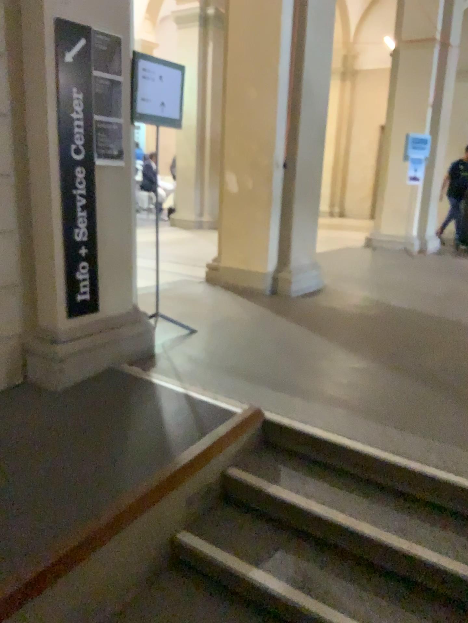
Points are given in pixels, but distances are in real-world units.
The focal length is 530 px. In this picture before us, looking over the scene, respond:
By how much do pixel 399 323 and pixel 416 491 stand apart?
2.30 metres

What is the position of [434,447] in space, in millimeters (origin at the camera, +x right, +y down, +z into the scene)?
(872, 607, 2305)

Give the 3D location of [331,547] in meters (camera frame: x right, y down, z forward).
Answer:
(0.38, 0.93, 2.06)

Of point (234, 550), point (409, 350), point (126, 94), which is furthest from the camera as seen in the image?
point (409, 350)

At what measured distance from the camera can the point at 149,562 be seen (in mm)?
2012

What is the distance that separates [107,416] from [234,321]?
1.73m

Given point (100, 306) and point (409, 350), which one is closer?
point (100, 306)

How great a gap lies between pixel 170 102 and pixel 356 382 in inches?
83.9

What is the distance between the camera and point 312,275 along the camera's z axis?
489cm

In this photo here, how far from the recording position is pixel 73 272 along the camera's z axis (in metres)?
2.89

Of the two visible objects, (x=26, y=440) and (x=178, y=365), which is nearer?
(x=26, y=440)

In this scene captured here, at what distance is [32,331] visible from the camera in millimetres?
2879

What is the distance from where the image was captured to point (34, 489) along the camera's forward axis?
205 centimetres

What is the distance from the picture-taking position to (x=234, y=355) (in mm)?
3373

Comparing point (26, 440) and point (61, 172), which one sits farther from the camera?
point (61, 172)

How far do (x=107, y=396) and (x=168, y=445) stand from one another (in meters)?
0.58

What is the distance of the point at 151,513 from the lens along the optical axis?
1962mm

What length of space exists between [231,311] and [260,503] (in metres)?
2.31

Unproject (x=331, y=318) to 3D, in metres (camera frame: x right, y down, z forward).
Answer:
(0.80, 0.08, 4.34)

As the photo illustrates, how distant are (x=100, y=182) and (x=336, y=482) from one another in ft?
6.50

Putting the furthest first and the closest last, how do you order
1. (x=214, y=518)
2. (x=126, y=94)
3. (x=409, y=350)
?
(x=409, y=350) > (x=126, y=94) > (x=214, y=518)

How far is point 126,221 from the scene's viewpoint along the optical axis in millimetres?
3115

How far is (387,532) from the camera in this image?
195 cm
